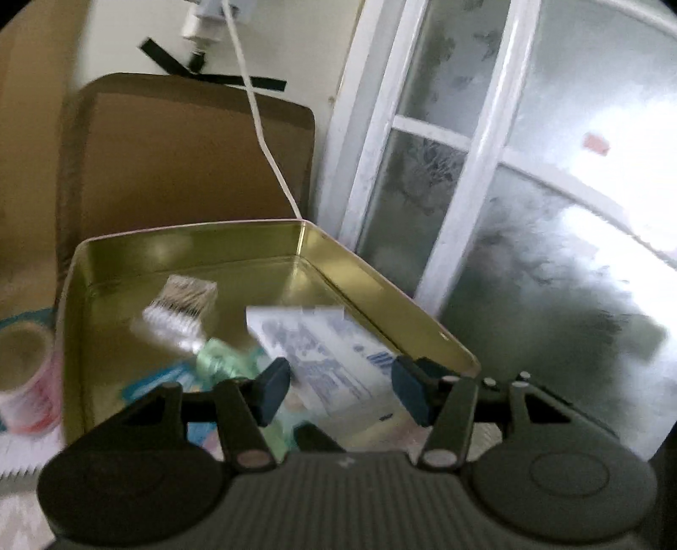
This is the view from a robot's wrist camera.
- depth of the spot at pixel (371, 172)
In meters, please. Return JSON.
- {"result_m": 0.487}
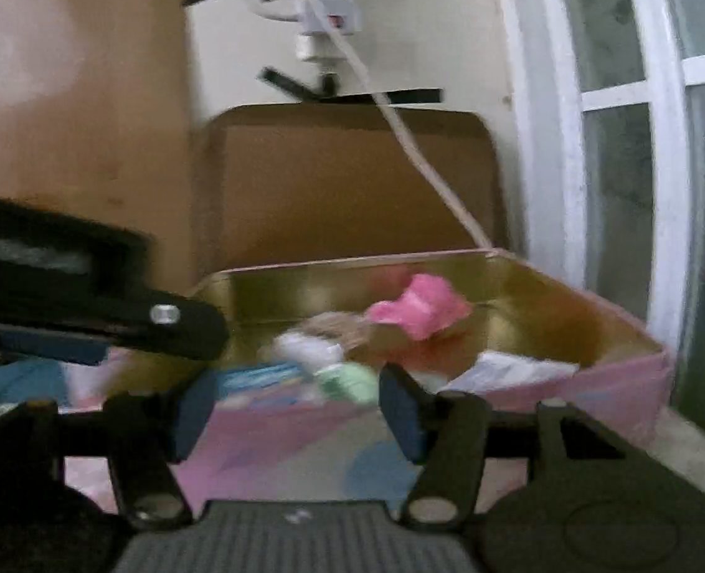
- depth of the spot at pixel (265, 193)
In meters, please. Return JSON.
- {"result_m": 0.503}
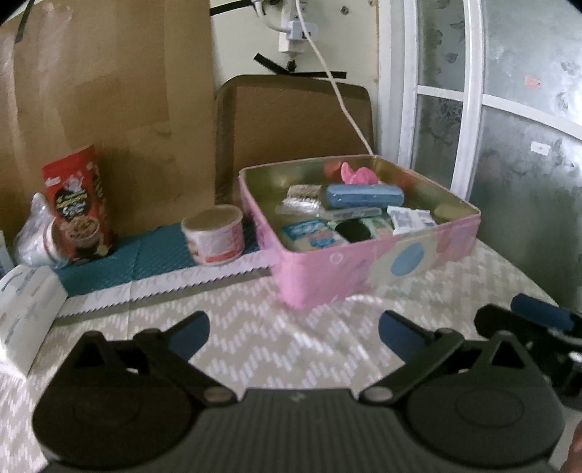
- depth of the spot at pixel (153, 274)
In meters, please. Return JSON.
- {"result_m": 0.330}
